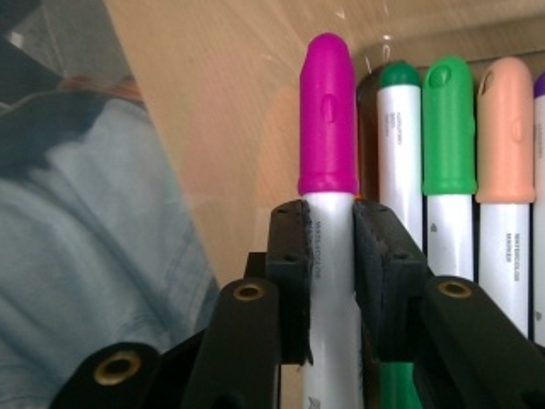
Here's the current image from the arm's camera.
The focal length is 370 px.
What depth would a depth sensor at the camera report for pixel column 375, row 328? Measure in inches. No need to be exact. Spell it out.
three inches

need distance the pink-capped marker at column 327, row 120 to pixel column 240, row 207
Measure in inches. No need to be exact. Spell it out.
three inches

Quick one: depth of pixel column 414, row 343? Measure in inches. No need to be exact. Spell it out.
three inches

Camera-to-pixel column 51, row 237 range? Measure in inches. No need to be exact. Spell it out.
nine inches

Please tell me the depth of the pink-capped marker at column 327, row 120 as seen from the camera. Measure in inches. No need to be exact. Spell it out.
four inches

What is the Euclidean distance between pixel column 414, row 343 and pixel column 240, row 188? Measure in inches. No need to be exact. Spell it out.
four inches

How far is pixel column 51, row 237 located from pixel column 416, row 285? Measure in inches. No need to be exact. Spell it out.
nine inches

farther from camera: pixel column 416, row 285 than pixel column 293, row 198? Answer yes or no.
no

